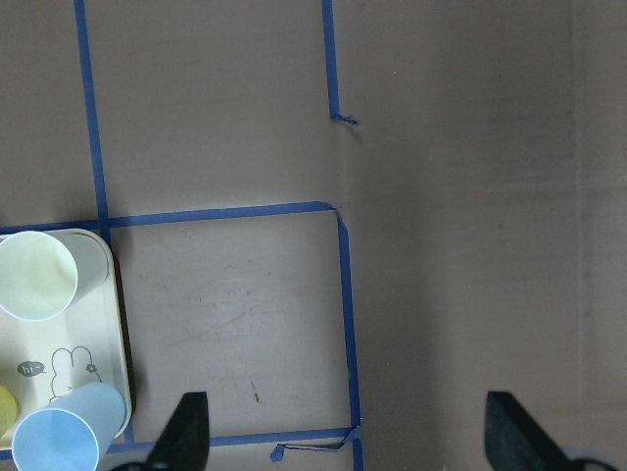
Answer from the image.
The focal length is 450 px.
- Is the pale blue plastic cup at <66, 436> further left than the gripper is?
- Yep.
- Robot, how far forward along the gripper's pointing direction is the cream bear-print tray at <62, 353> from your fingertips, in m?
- 0.303 metres.
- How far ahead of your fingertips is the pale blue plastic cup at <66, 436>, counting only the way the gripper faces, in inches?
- Approximately 10.7 inches.
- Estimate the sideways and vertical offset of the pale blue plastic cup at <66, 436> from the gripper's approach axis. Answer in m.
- In the gripper frame, pointing the fingers straight at the pale blue plastic cup at <66, 436> calls for a shift of 0.261 metres to the left and 0.170 metres down.
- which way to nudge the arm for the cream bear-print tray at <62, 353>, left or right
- For the cream bear-print tray at <62, 353>, it's left.
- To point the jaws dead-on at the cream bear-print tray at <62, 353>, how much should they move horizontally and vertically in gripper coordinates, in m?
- Go 0.277 metres to the left and 0.096 metres down.
